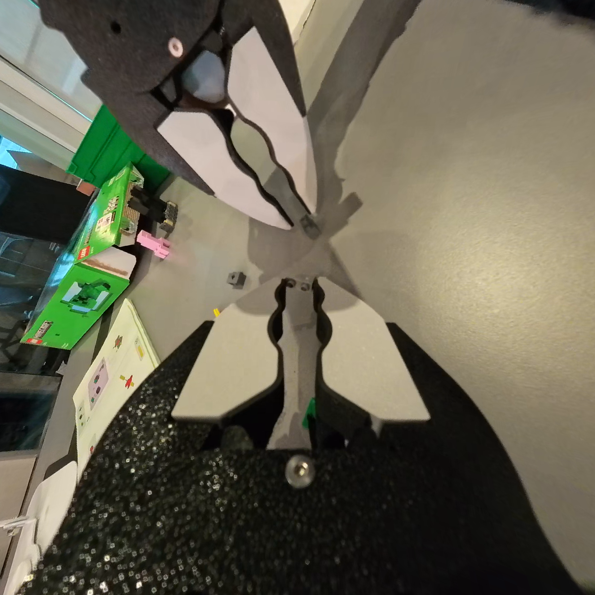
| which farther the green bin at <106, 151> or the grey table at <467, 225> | The green bin. |
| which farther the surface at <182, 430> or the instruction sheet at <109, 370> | The instruction sheet at <109, 370>. |
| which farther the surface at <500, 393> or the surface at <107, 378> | The surface at <107, 378>. |
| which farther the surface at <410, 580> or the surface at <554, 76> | The surface at <554, 76>. |
